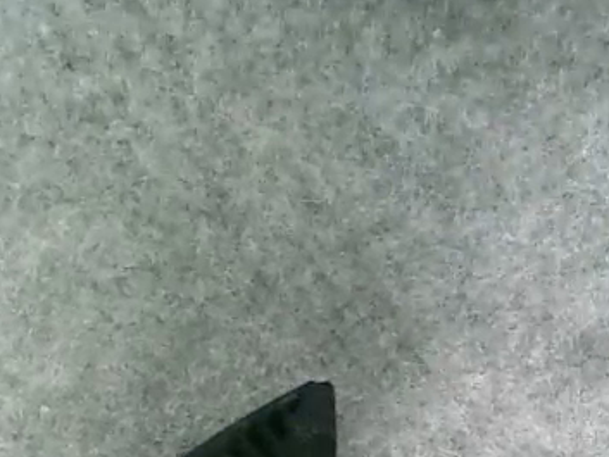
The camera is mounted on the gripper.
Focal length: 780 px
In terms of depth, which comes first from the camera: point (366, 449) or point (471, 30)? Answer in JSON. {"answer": "point (471, 30)"}
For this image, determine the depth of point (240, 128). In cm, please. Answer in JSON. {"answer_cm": 18.7}
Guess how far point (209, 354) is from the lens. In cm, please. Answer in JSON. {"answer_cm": 20.2}
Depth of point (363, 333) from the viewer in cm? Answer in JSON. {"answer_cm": 19.7}
